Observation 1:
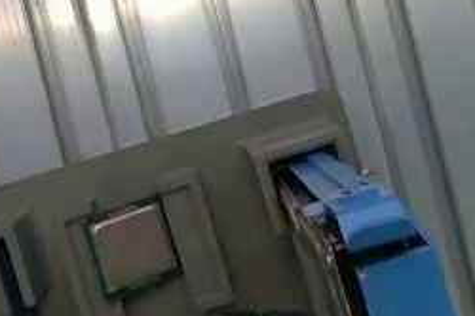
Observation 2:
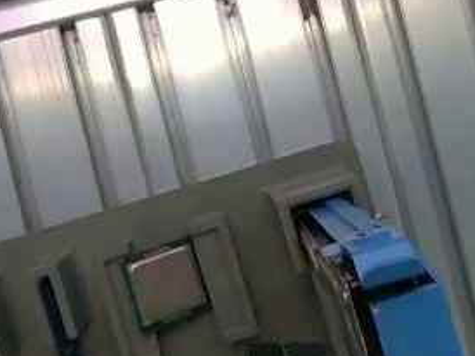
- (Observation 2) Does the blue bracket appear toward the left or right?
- Right.
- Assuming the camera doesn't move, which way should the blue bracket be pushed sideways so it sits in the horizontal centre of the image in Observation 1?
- Left.
